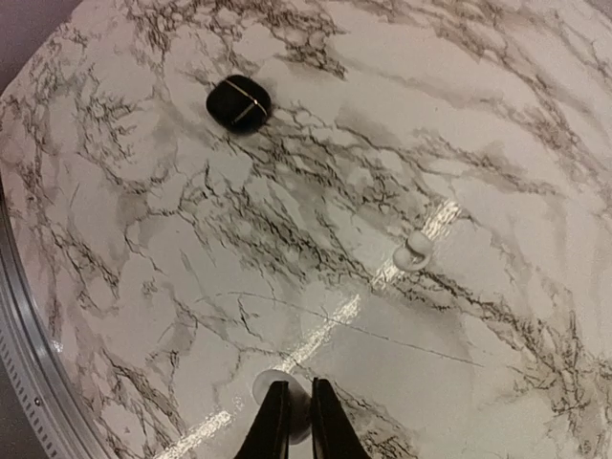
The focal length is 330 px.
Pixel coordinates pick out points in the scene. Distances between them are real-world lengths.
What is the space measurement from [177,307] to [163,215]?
7.7 centimetres

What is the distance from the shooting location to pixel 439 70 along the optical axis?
9.31 inches

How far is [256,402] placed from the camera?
21.2 cm

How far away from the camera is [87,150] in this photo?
0.305 m

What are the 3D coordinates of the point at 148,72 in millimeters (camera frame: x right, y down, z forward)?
(-164, -170, 310)

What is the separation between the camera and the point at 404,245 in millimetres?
214

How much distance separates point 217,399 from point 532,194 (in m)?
0.278

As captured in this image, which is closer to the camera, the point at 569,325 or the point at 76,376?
the point at 569,325

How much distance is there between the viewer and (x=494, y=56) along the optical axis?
0.229m

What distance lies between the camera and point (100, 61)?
1.122ft

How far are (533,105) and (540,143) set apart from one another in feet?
0.119

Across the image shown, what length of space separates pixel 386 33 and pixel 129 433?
424mm

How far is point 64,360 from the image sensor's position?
25.6 centimetres

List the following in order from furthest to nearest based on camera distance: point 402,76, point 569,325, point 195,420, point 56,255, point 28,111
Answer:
point 28,111
point 56,255
point 402,76
point 195,420
point 569,325

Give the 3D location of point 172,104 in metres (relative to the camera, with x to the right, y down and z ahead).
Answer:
(-0.121, -0.118, 0.288)

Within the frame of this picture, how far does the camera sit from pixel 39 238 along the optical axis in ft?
0.978

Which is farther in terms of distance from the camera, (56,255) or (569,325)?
(56,255)

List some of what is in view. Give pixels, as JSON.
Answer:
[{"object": "small white earbud", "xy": [268, 382]}]
